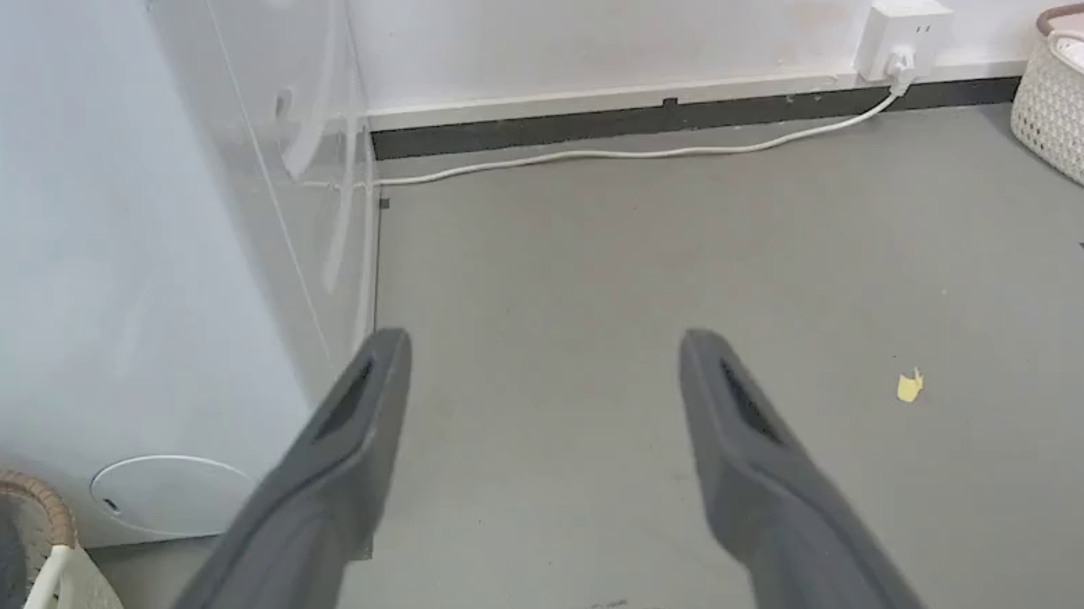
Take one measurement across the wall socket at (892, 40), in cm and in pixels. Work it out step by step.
Real span ≈ 10.7 cm
Edge pixels: (861, 40), (944, 40)
Span in the image = 944 - 861 = 83 px
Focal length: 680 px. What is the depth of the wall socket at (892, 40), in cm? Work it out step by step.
Depth = focal length × real span / span in the image = 680 × 10.7 / 83 = 87.7 cm
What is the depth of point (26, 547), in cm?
42.8
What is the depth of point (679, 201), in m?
0.83
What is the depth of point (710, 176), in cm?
86.9
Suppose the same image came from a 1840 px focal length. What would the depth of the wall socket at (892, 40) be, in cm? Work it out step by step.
Depth = focal length × real span / span in the image = 1840 × 10.7 / 83 = 237.2 cm
